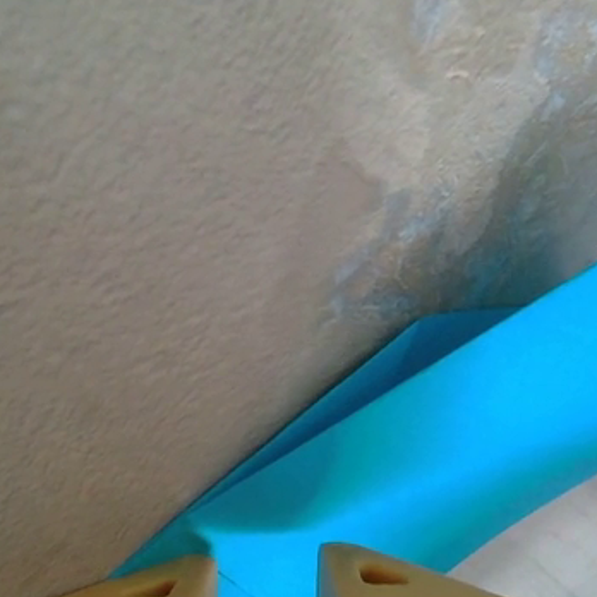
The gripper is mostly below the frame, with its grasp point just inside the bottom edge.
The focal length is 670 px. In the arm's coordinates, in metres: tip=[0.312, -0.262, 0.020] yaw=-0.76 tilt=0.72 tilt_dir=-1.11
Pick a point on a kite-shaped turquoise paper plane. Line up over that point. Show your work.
Kite-shaped turquoise paper plane: at (482, 412)
Going straight down, the gripper lands at: (244, 559)
Error right in the image ≈ 0.047 m
Error up in the image ≈ 0.004 m
Image right, in the arm's axes = (cos(yaw), sin(yaw)) = (cos(-0.76), sin(-0.76)) = (0.725, -0.689)
Image up, in the arm's axes = (-sin(yaw), cos(yaw)) = (0.689, 0.725)
Move = error right × image right + error up × image up = 0.047 × (0.725, -0.689) + 0.004 × (0.689, 0.725) = (0.037, -0.029) m
Target = tip + move = (0.312, -0.262) + (0.037, -0.029) = (0.349, -0.291) m
Distance to move = √(0.037² + (-0.029)²) = 0.047 m
Already lined up (within 0.02 m)? 0.047 ≥ 0.02, so no
